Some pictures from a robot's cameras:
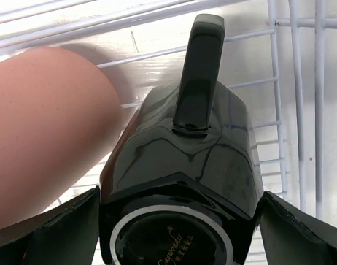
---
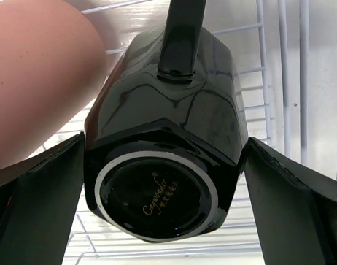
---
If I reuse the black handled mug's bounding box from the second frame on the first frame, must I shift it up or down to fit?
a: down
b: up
a
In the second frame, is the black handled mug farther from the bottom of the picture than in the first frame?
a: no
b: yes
b
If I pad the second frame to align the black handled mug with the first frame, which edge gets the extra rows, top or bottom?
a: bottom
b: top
b
